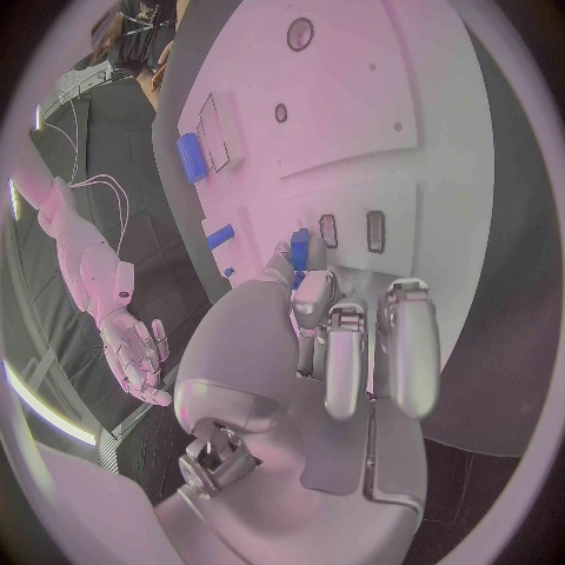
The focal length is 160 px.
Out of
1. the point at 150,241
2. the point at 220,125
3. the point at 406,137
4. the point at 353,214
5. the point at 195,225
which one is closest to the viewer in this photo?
the point at 406,137

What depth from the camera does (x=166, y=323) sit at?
0.977 meters

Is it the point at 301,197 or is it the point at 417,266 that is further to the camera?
the point at 301,197

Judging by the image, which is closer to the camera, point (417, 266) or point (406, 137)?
point (406, 137)

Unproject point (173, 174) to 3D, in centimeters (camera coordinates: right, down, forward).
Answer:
(-31.3, -24.5, 34.3)

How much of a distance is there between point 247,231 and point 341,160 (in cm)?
14.3

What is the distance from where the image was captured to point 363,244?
106mm

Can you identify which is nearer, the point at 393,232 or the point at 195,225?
the point at 393,232

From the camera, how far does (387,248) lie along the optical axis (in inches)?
3.72

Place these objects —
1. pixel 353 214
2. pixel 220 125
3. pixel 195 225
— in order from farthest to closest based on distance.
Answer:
pixel 195 225
pixel 220 125
pixel 353 214

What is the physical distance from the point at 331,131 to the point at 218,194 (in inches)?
7.75

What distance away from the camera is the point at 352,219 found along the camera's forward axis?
0.341 feet

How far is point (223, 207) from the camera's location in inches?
9.08

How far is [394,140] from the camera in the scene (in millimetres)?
63

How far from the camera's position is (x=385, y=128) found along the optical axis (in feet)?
0.206

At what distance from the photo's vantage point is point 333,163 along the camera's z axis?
100 millimetres

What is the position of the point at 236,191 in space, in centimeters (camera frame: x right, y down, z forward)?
(-6.4, -9.7, 19.0)

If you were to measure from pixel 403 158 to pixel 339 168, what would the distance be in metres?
0.044

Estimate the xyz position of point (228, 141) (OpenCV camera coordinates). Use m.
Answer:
(-0.058, -0.118, 0.135)

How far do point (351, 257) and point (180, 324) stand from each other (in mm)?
1343

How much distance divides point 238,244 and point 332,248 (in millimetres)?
148

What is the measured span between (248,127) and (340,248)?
0.129 metres

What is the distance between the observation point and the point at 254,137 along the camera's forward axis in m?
0.129
